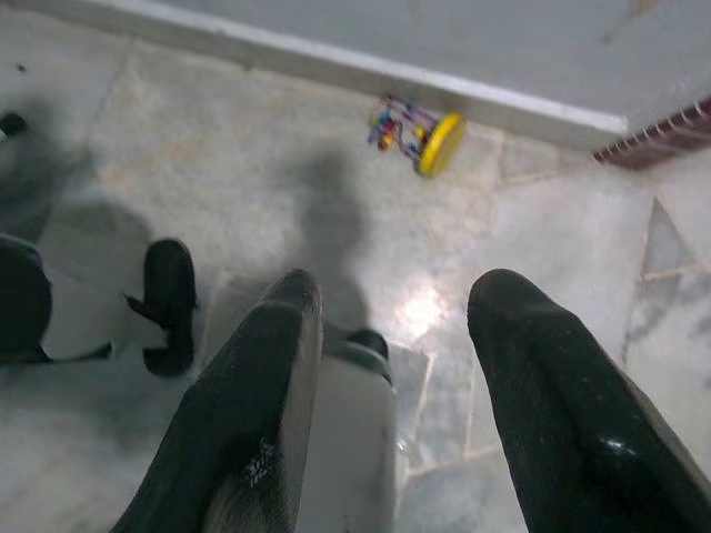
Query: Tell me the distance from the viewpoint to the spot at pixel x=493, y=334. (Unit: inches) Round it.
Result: 3 inches.
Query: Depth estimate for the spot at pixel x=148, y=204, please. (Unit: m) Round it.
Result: 0.68 meters.
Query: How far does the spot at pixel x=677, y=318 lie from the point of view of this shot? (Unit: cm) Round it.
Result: 63 centimeters.
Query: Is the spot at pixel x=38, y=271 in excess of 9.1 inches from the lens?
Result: Yes.
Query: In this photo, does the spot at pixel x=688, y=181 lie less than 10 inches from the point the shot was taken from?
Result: No.
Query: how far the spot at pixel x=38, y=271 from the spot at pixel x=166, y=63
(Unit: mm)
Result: 473 millimeters.
